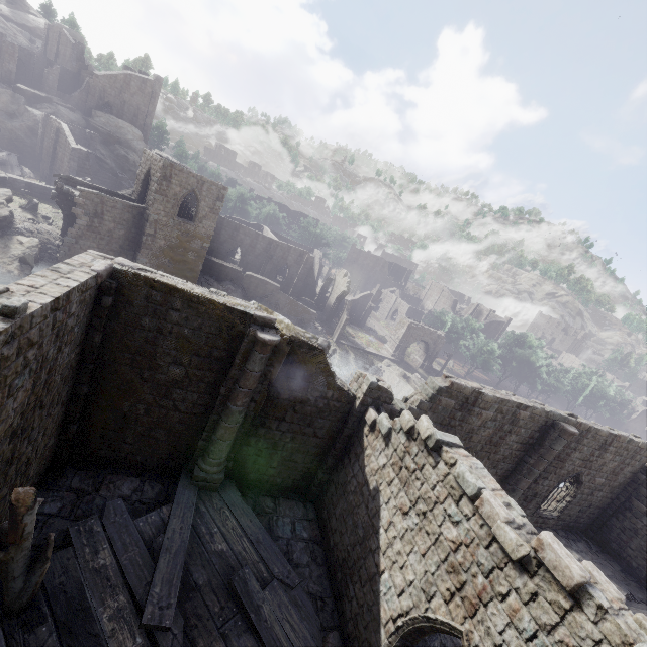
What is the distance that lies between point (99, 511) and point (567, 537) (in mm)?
24049

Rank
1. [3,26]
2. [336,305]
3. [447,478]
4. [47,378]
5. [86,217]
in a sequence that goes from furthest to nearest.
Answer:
[3,26]
[336,305]
[86,217]
[447,478]
[47,378]

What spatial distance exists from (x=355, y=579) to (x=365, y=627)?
3.51 ft

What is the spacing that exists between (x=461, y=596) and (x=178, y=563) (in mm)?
6829

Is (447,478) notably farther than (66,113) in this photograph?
No

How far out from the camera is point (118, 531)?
27.7 ft

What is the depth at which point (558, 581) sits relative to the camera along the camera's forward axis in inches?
207

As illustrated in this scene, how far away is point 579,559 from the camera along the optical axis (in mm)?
17547

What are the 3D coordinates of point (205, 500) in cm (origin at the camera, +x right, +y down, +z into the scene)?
(-384, 579, 1055)

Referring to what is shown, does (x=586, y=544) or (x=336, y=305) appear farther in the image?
(x=336, y=305)

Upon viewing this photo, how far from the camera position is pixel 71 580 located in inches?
282

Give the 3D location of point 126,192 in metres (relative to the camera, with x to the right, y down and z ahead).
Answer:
(-21.22, -14.13, 34.91)

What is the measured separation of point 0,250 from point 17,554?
89.4 ft

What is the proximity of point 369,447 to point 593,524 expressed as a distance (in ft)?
64.3

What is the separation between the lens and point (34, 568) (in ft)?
19.9

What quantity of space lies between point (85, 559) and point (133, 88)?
73151 millimetres

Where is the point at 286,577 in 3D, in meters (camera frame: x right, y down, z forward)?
(-1.12, 7.71, 9.80)

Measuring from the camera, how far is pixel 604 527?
19.9 metres

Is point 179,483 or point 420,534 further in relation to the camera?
point 179,483

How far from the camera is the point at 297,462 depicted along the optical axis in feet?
40.8

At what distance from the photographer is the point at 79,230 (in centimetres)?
2669

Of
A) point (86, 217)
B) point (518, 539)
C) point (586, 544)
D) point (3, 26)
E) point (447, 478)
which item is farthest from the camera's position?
point (3, 26)

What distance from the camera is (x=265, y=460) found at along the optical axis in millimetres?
12008
